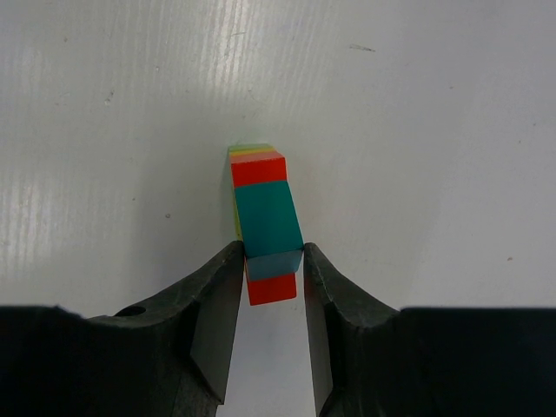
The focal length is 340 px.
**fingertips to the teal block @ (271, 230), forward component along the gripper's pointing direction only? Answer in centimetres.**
About 0.8 centimetres.

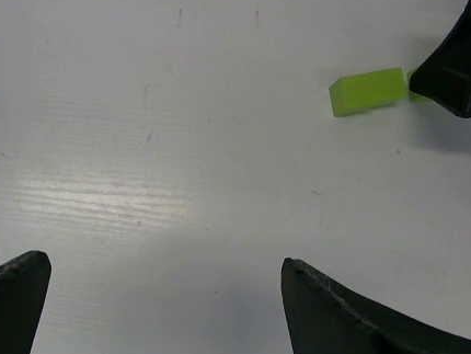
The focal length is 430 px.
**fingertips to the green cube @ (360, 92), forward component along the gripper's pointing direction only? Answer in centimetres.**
About 20.3 centimetres.

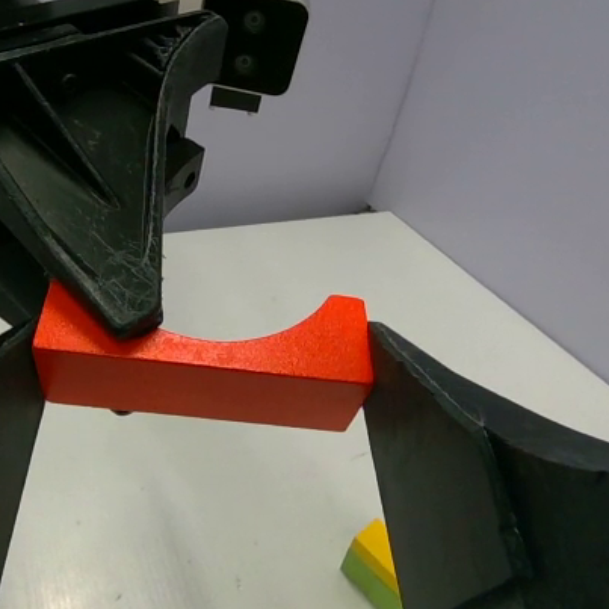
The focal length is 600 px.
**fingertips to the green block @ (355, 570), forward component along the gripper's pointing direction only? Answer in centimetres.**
About 1.4 centimetres.

